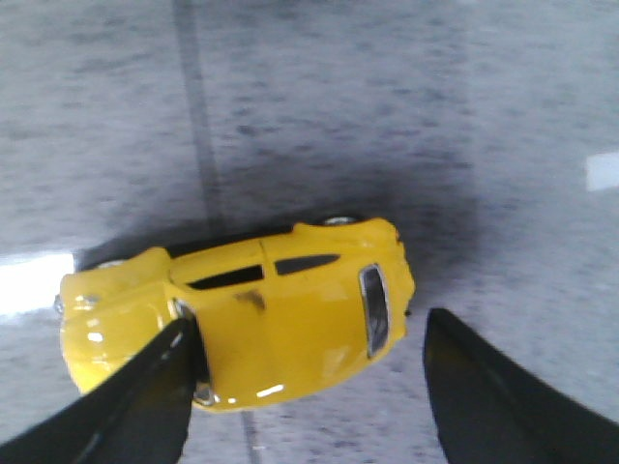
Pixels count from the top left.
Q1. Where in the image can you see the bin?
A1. not in frame

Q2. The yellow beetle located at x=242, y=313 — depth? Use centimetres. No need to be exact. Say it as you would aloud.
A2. eleven centimetres

